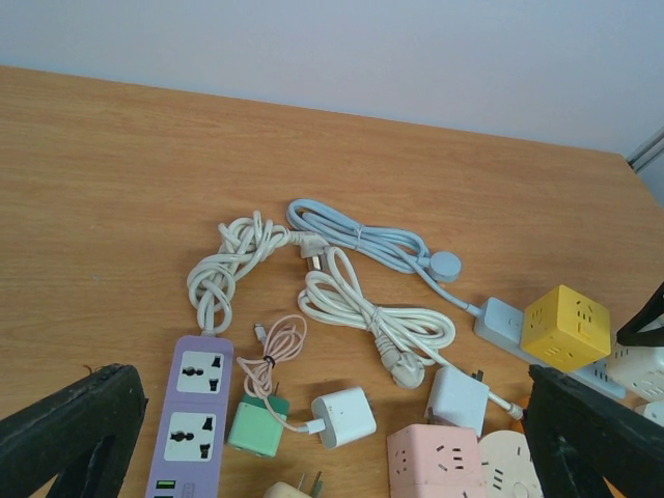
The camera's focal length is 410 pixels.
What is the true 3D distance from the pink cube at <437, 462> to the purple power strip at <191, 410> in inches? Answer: 8 inches
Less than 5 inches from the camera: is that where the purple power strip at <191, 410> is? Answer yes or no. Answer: No
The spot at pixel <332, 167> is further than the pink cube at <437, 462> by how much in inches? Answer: 10 inches
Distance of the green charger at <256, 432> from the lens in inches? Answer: 13 inches
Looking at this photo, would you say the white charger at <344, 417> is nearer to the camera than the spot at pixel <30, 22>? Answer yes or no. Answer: Yes
